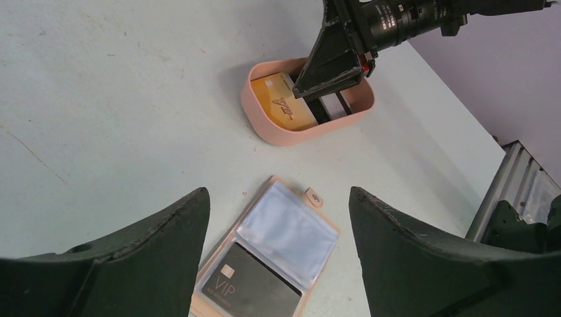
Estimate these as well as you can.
1. Given the gripper's current pointing direction, how far ahead of the fingertips is the card holder near column 260, row 273?
6 mm
2. If you want to line up with the black card near column 246, row 288, is it a left or a right move?
A. right
B. left
B. left
3. Estimate how far from the lens the black card near column 246, row 288 is.
A. 70 mm
B. 258 mm
C. 496 mm
D. 134 mm
B. 258 mm
4. How far past the fingertips, in the pointing direction, is the pink tray near column 277, row 135?
A. 358 mm
B. 224 mm
C. 140 mm
D. 88 mm
C. 140 mm
